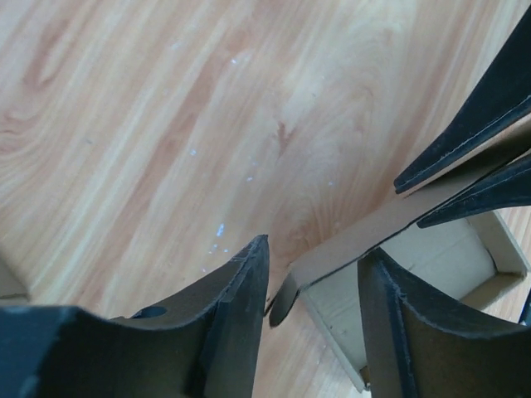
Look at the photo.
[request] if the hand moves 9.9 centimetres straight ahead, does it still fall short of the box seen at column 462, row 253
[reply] No
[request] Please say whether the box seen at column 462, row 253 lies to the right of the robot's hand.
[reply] Yes
